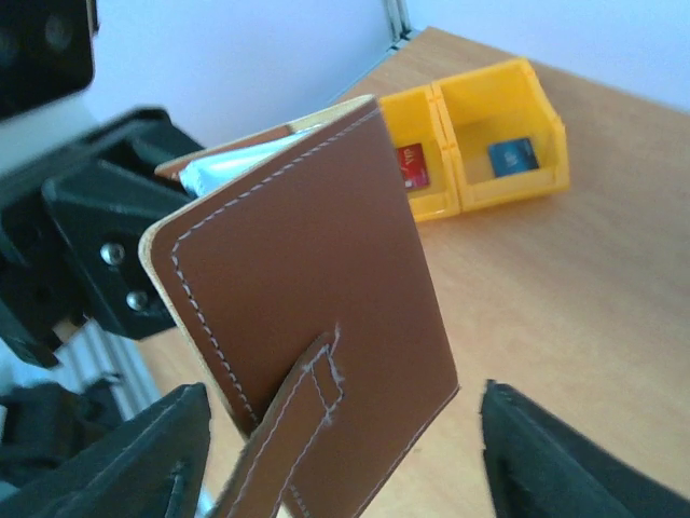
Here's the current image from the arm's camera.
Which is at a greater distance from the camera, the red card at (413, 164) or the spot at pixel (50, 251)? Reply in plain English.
The red card at (413, 164) is the more distant one.
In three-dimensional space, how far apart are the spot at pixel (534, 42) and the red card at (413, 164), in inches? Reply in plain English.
Looks like 10.1 in.
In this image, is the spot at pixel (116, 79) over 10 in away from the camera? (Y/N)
Y
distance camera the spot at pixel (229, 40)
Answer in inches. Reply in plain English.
That's 24.6 in.
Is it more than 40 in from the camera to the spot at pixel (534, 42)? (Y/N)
N
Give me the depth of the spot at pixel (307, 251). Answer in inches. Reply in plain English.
That's 3.8 in.
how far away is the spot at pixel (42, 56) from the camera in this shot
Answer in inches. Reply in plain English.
Roughly 4.4 in from the viewpoint.
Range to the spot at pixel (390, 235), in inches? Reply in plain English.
I'd estimate 4.5 in.
